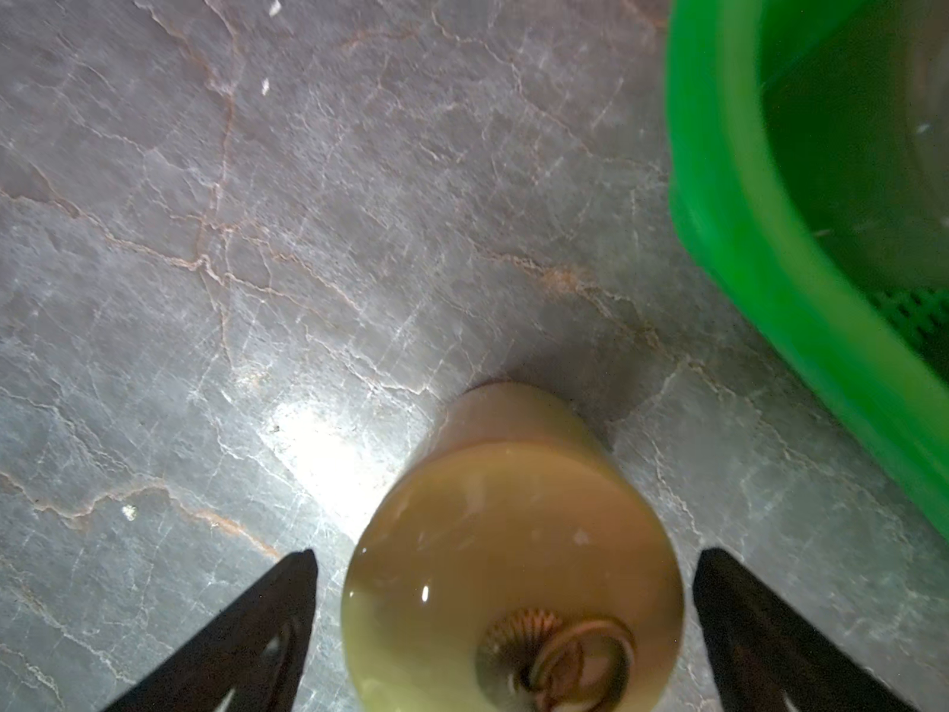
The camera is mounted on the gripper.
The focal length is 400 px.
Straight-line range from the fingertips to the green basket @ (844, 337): 3 inches.
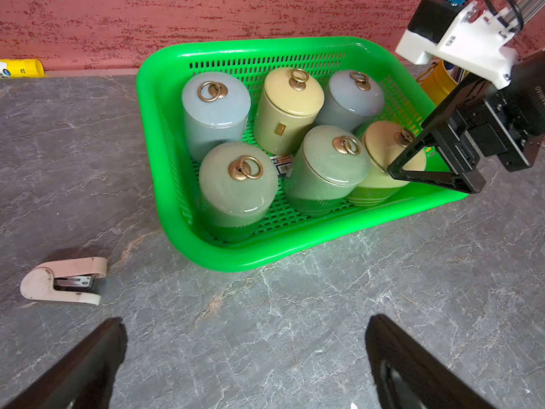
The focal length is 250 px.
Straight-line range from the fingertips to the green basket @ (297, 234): 5 inches.
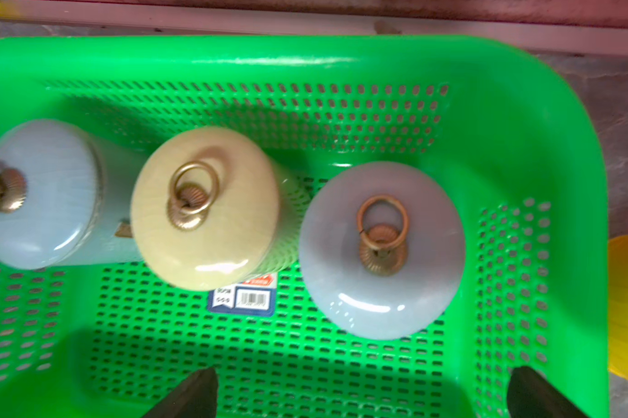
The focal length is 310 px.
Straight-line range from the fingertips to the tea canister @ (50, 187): 7 inches.
